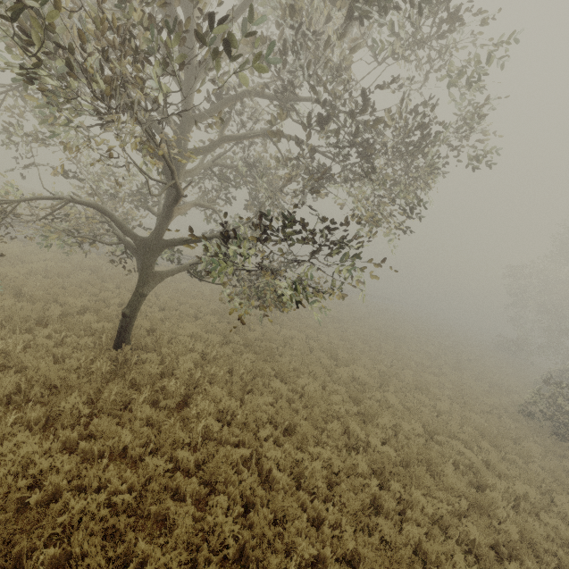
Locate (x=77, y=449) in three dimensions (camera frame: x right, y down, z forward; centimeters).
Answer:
(-400, 319, 552)

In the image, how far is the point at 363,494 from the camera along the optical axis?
21.3ft

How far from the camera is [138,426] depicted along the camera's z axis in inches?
242

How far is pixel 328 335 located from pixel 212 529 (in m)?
14.2

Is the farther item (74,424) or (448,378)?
(448,378)

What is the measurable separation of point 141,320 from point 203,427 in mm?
5620

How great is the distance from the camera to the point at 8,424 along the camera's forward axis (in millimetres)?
5262

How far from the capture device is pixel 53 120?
4.62 metres

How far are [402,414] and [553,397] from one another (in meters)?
9.27

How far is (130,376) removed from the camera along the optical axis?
294 inches

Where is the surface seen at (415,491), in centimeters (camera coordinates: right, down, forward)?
(310, 489, 672)

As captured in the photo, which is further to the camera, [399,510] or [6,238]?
[6,238]

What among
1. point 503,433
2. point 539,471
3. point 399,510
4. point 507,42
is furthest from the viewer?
point 503,433

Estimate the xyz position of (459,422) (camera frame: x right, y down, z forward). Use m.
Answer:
(7.42, 5.87, 12.07)

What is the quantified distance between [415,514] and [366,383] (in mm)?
6470

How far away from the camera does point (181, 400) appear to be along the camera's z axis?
26.3ft

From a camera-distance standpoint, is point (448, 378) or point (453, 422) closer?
point (453, 422)

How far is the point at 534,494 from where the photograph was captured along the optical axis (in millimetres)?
8267

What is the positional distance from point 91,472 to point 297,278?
4808 millimetres

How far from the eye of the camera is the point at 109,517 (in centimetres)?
422

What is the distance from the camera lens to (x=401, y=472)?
721 cm

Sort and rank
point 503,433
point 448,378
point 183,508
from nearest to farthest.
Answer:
point 183,508, point 503,433, point 448,378

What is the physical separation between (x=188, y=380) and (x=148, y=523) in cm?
371
